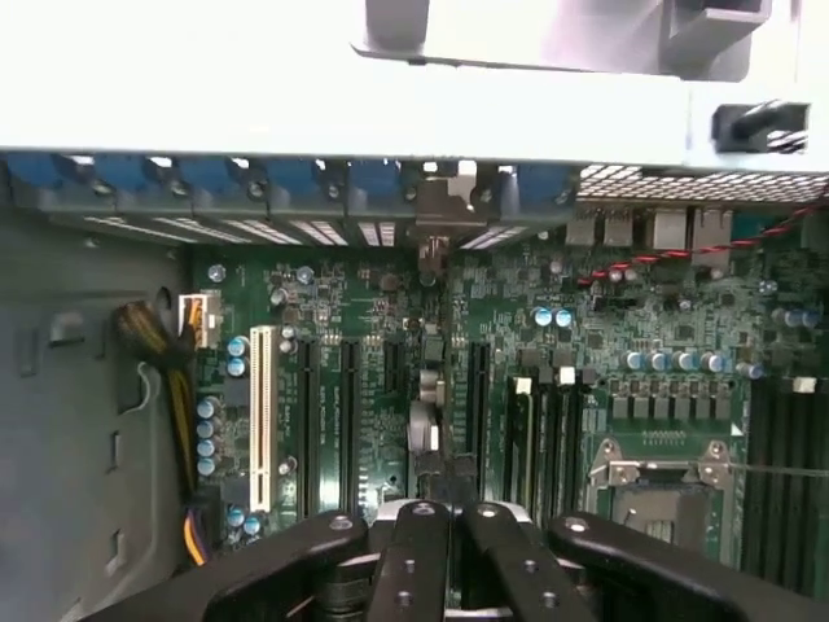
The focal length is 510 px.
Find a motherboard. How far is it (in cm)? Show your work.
Pixel: (567, 372)
Edge pixels: (199, 397), (819, 415)
Apparent size = √((819 − 199)² + (415 − 397)²) = 620 px
True size ≈ 31.0 cm
Depth = focal length × true size ÷ apparent size = 510 × 31.0 ÷ 620 = 25.5 cm
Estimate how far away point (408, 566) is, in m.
0.084
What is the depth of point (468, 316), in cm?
24.8
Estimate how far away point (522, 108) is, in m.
0.095
